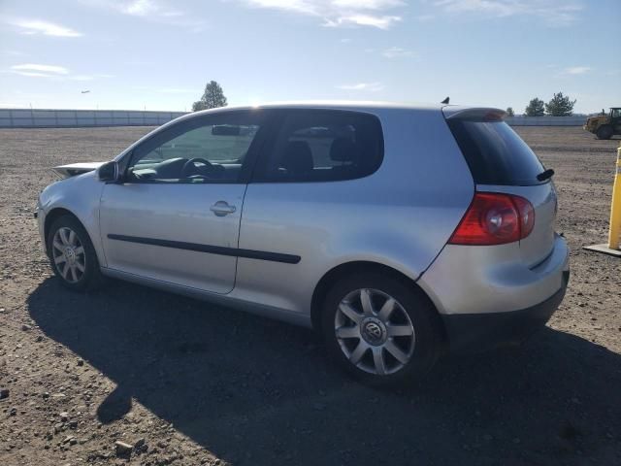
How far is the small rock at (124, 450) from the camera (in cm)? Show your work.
Edge pixels: (114, 448), (134, 448)
True span ≈ 9.5 cm
Span in pixels = 134 − 114 = 20 px
Focal length ≈ 520 px
Distance = focal length × true span / span in pixels = 520 × 9.5 / 20 = 247.0 cm
